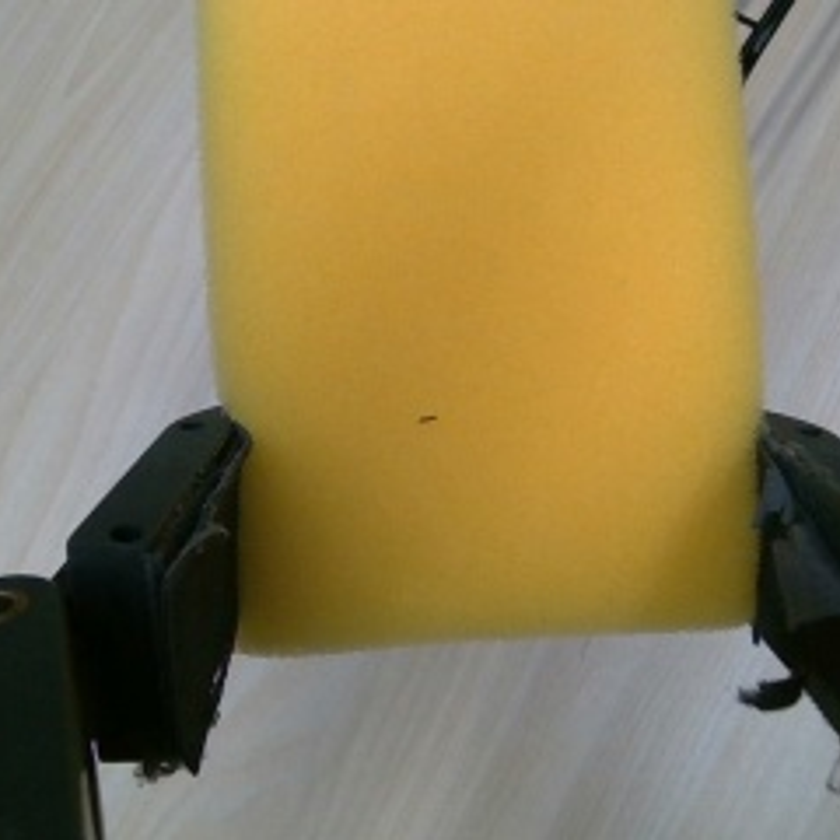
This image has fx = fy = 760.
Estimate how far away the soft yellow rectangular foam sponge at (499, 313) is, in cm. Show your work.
Physical span ≈ 6.7 cm
Endpoints: (216, 328), (754, 300)
Apparent span = sqrt((754 - 216)^2 + (328 - 300)^2) = 539 px
Distance from the camera = focal length * physical span / apparent span = 760 * 6.7 / 539 = 9.4 cm
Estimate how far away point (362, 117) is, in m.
0.094
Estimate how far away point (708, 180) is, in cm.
9.2
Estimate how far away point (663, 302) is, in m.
0.092
